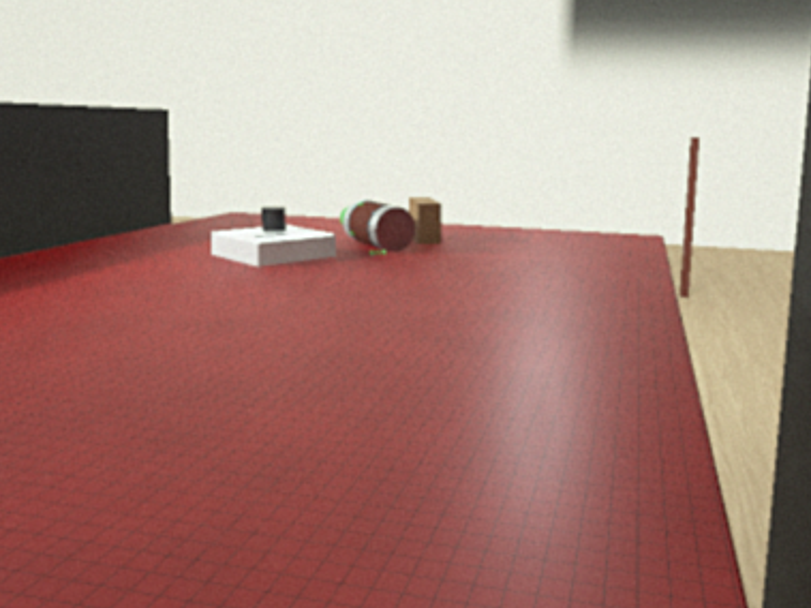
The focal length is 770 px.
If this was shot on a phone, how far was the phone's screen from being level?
77°.
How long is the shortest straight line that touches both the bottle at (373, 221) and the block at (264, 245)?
4.9 centimetres.
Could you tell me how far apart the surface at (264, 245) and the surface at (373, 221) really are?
14.8 centimetres.
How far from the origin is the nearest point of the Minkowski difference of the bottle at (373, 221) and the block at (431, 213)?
3.0 centimetres.
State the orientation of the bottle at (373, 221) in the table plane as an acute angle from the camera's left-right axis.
61°.
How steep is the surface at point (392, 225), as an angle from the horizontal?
90°.
